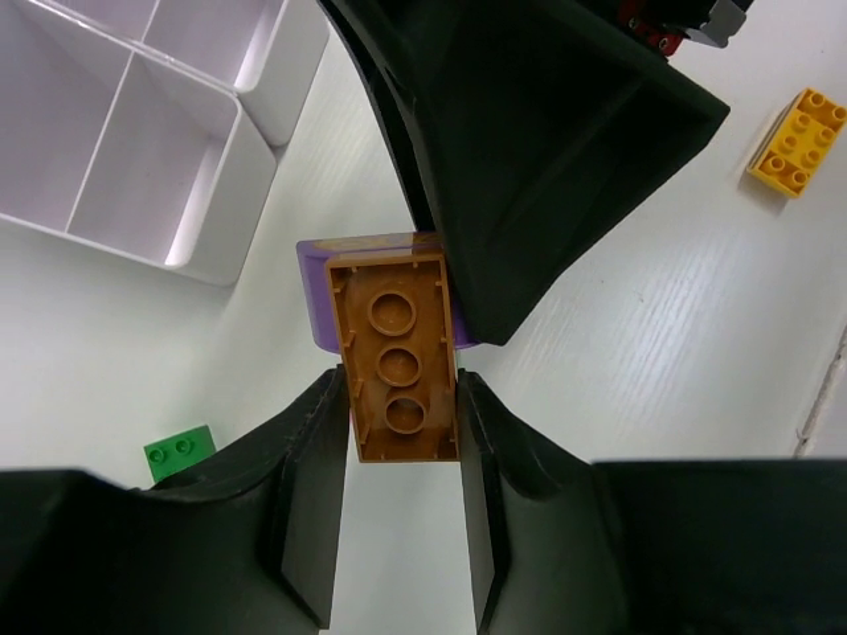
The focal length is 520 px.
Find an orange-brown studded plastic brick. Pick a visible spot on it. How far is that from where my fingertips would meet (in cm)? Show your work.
Where the fingertips would meet: pixel (405, 382), depth ≈ 14.9 cm
Orange-brown studded plastic brick: pixel (389, 294), depth ≈ 13.7 cm
Forward = object depth − fingertip depth = 13.7 − 14.9 = -1.2 cm
Right of the fingertips ≈ -0.4 cm
Down from the fingertips ≈ -2.5 cm
Straight-line distance = √(forward² + right² + down²) = √((-1.2)² + (-0.4)² + (-2.5)²) = 2.8 cm
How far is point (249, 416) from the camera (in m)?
0.32
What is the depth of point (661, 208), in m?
0.33
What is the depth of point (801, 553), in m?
0.03
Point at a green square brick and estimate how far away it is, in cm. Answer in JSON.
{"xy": [187, 449], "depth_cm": 29.6}
